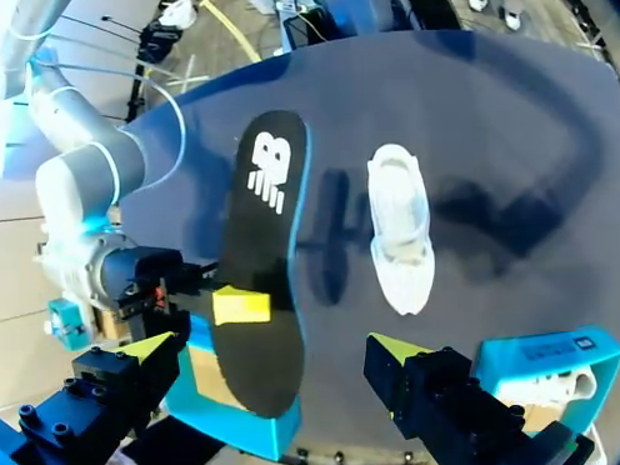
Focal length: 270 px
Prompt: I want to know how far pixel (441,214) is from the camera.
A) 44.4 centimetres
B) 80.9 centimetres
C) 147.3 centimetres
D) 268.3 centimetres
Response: A) 44.4 centimetres

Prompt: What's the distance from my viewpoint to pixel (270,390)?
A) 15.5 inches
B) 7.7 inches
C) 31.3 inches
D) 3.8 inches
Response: B) 7.7 inches

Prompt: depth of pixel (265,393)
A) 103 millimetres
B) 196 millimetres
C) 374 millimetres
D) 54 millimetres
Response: B) 196 millimetres

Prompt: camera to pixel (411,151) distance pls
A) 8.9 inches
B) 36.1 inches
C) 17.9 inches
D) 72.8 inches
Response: C) 17.9 inches

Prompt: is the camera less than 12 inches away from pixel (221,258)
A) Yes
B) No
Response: A) Yes

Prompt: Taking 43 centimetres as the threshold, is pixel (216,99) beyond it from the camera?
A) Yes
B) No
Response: A) Yes

